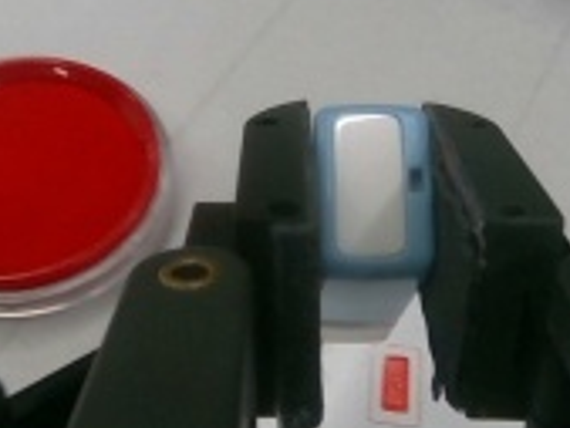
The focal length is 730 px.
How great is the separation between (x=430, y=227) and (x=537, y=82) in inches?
6.65

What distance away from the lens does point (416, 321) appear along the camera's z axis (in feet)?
0.66

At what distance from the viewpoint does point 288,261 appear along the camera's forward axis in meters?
0.09

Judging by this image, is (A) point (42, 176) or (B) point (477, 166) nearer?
(B) point (477, 166)

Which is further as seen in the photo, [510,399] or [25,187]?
[25,187]

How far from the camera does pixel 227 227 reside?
3.77 inches

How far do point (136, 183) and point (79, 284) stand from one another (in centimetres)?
3.2

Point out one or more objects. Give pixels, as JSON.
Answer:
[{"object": "clear dish", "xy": [18, 180]}]

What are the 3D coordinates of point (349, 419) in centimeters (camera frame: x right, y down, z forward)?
(1.6, 5.2, 18.4)

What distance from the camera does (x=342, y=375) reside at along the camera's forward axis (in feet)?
0.62

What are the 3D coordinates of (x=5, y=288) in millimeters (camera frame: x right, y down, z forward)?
(-69, 19, 184)

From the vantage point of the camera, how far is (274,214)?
0.09 m

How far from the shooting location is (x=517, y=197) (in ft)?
0.29

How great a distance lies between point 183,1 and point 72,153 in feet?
0.27

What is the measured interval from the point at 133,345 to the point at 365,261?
1.68 inches

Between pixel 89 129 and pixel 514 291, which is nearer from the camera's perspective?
pixel 514 291

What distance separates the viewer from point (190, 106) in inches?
9.24

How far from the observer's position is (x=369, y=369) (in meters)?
0.19
